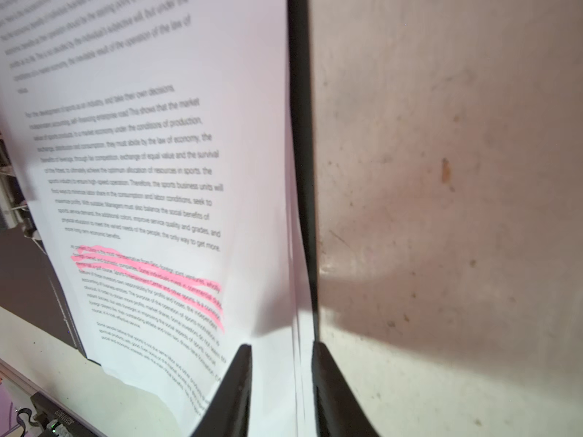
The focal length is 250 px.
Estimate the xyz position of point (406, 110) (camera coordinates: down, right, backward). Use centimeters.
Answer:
(-3.0, 3.3, -7.3)

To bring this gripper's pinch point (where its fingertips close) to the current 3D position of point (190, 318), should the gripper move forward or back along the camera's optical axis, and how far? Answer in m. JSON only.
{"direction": "forward", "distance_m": 0.046}

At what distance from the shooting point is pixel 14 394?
1.518 feet

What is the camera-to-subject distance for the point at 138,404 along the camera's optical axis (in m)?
0.224

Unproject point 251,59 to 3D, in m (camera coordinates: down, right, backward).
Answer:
(-0.051, -0.014, -0.083)

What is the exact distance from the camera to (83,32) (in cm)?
10.7

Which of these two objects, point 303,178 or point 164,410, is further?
point 164,410

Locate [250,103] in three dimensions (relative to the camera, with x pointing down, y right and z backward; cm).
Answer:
(-3.9, -1.5, -8.7)

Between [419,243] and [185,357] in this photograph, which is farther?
[185,357]

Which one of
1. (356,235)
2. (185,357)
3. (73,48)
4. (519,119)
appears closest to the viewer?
(519,119)

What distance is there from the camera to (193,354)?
0.151m

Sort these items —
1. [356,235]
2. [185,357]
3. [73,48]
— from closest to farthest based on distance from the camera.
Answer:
[356,235] < [73,48] < [185,357]

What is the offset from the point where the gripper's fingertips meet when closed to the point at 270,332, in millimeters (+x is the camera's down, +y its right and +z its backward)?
(3, -5, -27)

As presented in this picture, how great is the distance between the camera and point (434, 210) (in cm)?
7.9

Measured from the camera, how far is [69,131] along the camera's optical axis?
5.15 inches

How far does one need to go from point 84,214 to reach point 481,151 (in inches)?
7.93

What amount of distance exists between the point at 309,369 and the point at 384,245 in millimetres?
71

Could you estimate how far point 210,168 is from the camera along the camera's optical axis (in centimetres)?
10.2

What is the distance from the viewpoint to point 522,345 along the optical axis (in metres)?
0.081

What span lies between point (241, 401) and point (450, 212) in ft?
0.267

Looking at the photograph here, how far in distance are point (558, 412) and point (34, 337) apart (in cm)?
47.6

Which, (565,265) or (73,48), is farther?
(73,48)

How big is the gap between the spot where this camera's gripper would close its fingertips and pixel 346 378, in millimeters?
41

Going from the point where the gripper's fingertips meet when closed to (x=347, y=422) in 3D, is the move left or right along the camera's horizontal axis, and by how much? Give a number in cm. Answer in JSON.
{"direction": "right", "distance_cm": 1.9}

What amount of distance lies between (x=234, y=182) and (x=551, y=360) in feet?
0.392

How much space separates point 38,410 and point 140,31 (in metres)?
0.574

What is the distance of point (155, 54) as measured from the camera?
96 millimetres
